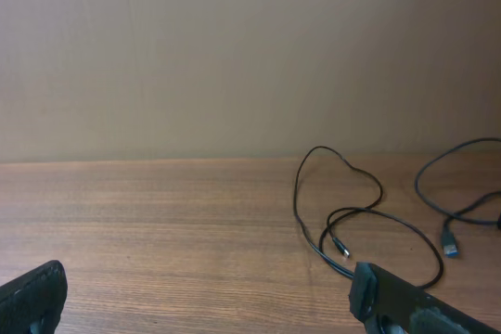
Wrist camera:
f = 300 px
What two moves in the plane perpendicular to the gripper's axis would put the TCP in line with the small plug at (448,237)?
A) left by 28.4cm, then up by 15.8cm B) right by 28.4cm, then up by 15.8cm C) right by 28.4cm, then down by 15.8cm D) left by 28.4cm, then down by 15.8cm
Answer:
C
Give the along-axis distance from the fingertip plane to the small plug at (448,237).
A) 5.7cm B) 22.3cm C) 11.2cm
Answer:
B
